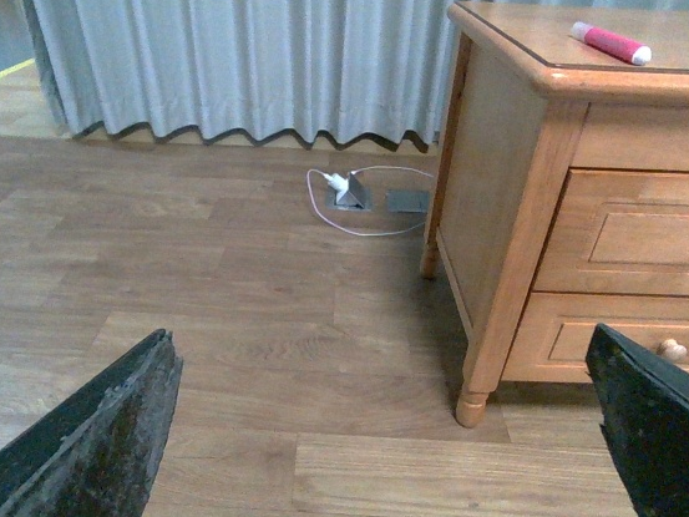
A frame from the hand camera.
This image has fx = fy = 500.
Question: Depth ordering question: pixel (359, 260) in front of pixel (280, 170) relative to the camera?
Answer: Yes

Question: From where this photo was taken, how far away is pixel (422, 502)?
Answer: 63.6 cm

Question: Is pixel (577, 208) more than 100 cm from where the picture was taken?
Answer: No

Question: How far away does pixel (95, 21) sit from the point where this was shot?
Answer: 130.5 cm

